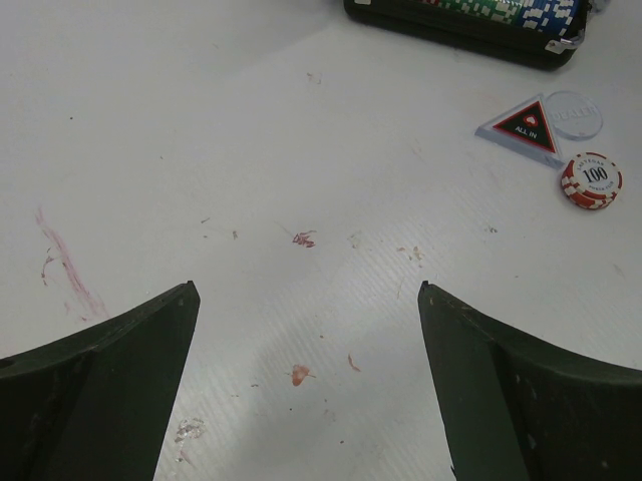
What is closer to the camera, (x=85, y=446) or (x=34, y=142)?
(x=85, y=446)

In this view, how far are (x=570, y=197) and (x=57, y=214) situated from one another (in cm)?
37.9

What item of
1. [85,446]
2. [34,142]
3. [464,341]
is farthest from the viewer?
[34,142]

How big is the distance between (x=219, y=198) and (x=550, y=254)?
0.802 feet

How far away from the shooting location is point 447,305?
0.12 meters

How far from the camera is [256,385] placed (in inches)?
9.51

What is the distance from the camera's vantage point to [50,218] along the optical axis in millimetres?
279

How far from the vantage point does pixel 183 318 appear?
136mm

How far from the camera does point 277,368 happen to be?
0.807 feet

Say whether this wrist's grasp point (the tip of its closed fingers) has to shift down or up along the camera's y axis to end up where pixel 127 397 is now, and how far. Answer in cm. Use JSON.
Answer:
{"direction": "down", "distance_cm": 1.9}

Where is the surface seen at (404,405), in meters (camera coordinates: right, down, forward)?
(0.050, 0.098, 0.240)

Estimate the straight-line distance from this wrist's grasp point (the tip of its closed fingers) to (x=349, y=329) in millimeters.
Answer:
116

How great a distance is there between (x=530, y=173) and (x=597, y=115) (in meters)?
0.09

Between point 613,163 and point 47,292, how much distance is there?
416mm

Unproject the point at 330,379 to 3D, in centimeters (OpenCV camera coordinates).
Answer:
(0.4, 8.4, 24.5)

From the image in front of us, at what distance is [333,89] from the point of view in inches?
13.11

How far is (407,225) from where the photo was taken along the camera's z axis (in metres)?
0.29

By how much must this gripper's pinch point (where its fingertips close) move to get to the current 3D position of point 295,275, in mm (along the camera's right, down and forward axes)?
(-13, 2, 121)

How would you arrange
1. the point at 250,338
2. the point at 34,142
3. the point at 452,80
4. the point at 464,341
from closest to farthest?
the point at 464,341, the point at 250,338, the point at 34,142, the point at 452,80

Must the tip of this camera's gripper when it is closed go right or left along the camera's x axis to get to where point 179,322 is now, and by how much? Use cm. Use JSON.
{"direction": "left", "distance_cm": 4.2}

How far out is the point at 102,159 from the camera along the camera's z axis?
299 millimetres

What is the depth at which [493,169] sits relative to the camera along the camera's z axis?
308 mm

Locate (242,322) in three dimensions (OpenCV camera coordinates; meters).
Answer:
(-0.053, 0.050, 0.256)

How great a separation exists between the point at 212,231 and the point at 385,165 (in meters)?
0.14

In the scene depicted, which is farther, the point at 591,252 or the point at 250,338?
the point at 591,252

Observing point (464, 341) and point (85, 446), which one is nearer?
point (85, 446)
